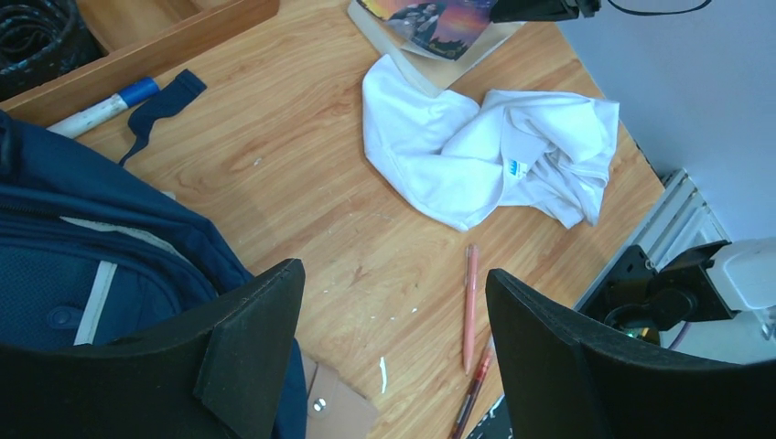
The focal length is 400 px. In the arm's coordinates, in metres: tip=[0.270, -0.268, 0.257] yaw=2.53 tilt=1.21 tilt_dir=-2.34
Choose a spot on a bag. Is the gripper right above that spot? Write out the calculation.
Bag: at (117, 261)
Going straight down, the gripper lands at: (294, 316)
Offset right in the image ≈ -0.126 m
Offset up in the image ≈ 0.021 m
Image right, in the arm's axes = (cos(yaw), sin(yaw)) = (cos(2.53), sin(2.53)) = (-0.819, 0.574)
Image up, in the arm's axes = (-sin(yaw), cos(yaw)) = (-0.574, -0.819)
Move = offset right × image right + offset up × image up = -0.126 × (-0.819, 0.574) + 0.021 × (-0.574, -0.819) = (0.091, -0.090) m
New position = tip + move = (0.270, -0.268) + (0.091, -0.090) = (0.361, -0.358) m
Distance to move = √(0.091² + (-0.090)²) = 0.128 m
Lined up (within 0.02 m)? 0.128 ≥ 0.02, so no
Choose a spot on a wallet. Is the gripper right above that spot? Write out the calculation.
Wallet: at (343, 415)
Going straight down, the gripper lands at: (294, 316)
Offset right in the image ≈ 0.048 m
Offset up in the image ≈ -0.085 m
Image right, in the arm's axes = (cos(yaw), sin(yaw)) = (cos(2.53), sin(2.53)) = (-0.819, 0.574)
Image up, in the arm's axes = (-sin(yaw), cos(yaw)) = (-0.574, -0.819)
Move = offset right × image right + offset up × image up = 0.048 × (-0.819, 0.574) + (-0.085) × (-0.574, -0.819) = (0.009, 0.097) m
New position = tip + move = (0.270, -0.268) + (0.009, 0.097) = (0.279, -0.171) m
Distance to move = √(0.009² + 0.097²) = 0.097 m
Lined up (within 0.02 m)? 0.097 ≥ 0.02, so no
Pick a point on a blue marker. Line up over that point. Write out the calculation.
Blue marker: at (144, 89)
Going straight down, the gripper lands at: (294, 316)
Offset right in the image ≈ -0.152 m
Offset up in the image ≈ 0.185 m
Image right, in the arm's axes = (cos(yaw), sin(yaw)) = (cos(2.53), sin(2.53)) = (-0.819, 0.574)
Image up, in the arm's axes = (-sin(yaw), cos(yaw)) = (-0.574, -0.819)
Move = offset right × image right + offset up × image up = -0.152 × (-0.819, 0.574) + 0.185 × (-0.574, -0.819) = (0.018, -0.239) m
New position = tip + move = (0.270, -0.268) + (0.018, -0.239) = (0.288, -0.507) m
Distance to move = √(0.018² + (-0.239)²) = 0.240 m
Lined up before moving (within 0.02 m)? 0.240 ≥ 0.02, so no
